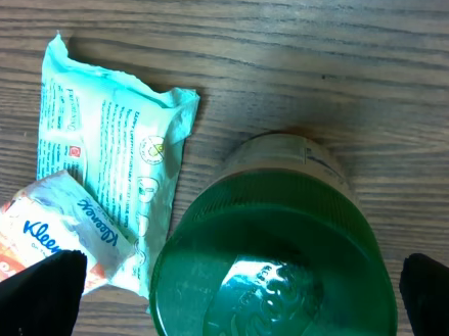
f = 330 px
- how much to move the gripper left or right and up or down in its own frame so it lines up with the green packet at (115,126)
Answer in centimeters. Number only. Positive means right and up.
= [-5.5, 2.3]
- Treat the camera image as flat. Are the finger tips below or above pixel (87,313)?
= Above
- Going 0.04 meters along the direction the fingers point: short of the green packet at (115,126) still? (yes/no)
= Yes
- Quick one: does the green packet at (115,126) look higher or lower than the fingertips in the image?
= Higher
